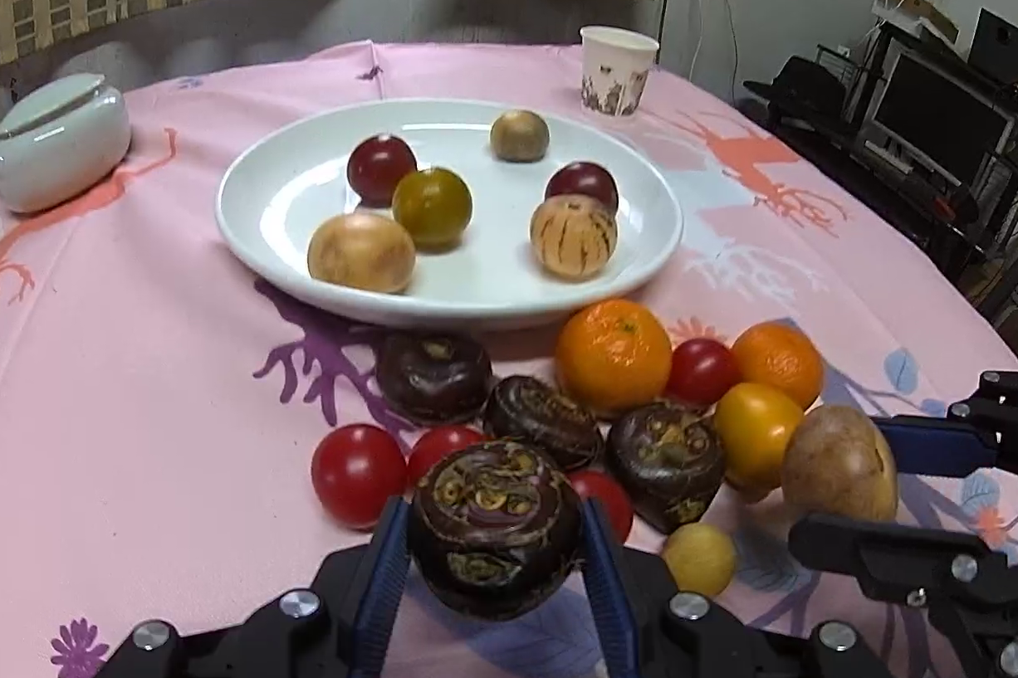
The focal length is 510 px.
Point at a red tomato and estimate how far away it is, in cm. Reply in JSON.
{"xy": [360, 460], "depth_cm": 14.8}
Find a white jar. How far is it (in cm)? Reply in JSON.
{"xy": [88, 138], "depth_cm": 26.8}
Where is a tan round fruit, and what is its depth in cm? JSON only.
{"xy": [835, 460], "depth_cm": 10.5}
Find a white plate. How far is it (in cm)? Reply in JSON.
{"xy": [286, 182], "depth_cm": 27.6}
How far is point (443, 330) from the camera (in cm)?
19.0
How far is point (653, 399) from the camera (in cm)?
18.4
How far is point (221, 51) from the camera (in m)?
0.75
